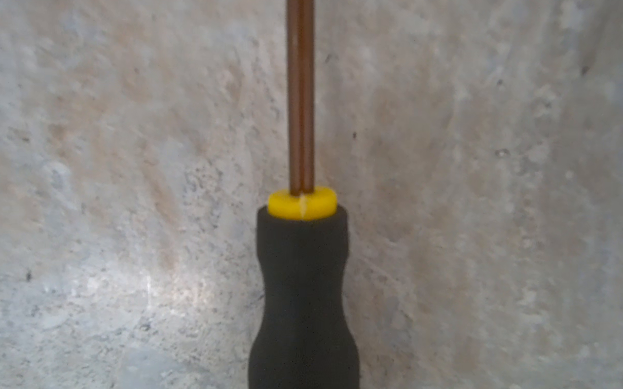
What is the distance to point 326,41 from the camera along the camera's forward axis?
71 mm

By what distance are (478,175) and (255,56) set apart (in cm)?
5.4

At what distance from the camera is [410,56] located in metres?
0.071

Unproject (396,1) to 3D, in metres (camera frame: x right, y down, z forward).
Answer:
(0.017, -0.035, 0.069)

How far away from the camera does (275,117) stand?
2.95 inches

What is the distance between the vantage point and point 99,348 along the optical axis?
0.090 m

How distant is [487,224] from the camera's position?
79 mm

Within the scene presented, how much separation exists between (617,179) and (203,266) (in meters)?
0.097

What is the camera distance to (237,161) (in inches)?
3.05

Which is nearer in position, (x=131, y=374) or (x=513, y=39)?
(x=513, y=39)

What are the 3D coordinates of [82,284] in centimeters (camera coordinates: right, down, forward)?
(-5.6, 2.1, 8.5)

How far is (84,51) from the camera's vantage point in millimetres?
73

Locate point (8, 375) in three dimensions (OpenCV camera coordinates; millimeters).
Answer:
(-81, 46, 92)

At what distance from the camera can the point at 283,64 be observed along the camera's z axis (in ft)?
0.238

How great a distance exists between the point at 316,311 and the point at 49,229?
0.065m

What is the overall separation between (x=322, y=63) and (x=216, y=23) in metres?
0.022

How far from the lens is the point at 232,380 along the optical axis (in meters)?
0.092

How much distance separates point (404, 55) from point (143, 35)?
0.052 metres

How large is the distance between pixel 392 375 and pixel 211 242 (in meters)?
0.058
